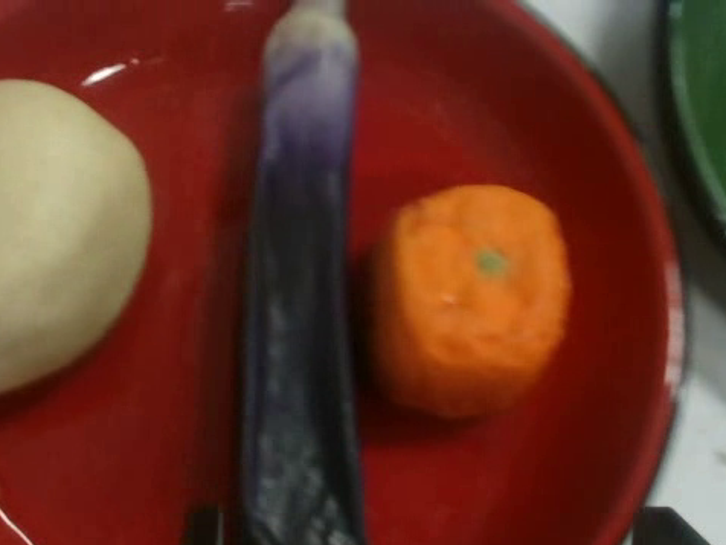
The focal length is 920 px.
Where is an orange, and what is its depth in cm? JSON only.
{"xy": [475, 298], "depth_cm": 24.2}
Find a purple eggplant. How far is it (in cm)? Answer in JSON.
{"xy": [301, 367], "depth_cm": 25.0}
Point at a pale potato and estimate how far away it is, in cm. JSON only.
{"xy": [6, 237], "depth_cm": 24.3}
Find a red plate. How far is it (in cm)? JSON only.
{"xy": [83, 519], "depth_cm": 28.1}
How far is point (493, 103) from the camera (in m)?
0.292
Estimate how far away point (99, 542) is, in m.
0.279
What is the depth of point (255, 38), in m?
0.310
